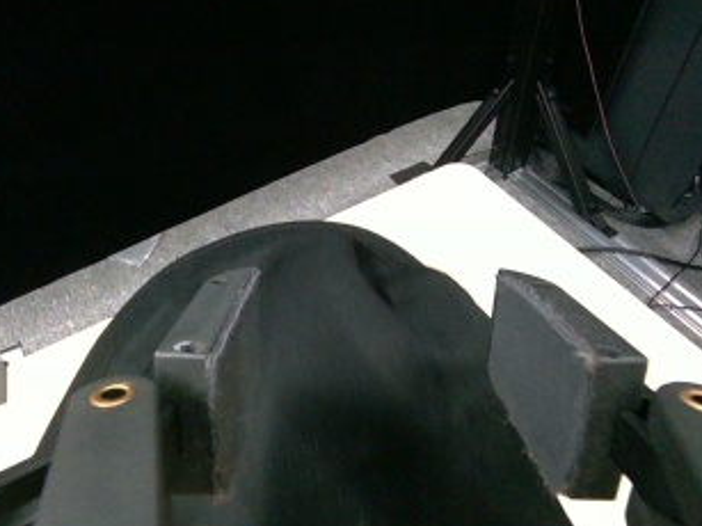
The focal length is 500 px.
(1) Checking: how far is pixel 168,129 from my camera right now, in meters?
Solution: 1.018
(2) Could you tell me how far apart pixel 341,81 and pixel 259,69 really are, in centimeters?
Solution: 22.0
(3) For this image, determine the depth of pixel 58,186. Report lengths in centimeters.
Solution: 96.7
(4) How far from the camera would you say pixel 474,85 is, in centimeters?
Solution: 145.1
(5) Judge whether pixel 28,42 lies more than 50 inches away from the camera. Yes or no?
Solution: No.
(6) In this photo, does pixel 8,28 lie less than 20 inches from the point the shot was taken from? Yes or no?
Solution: No.
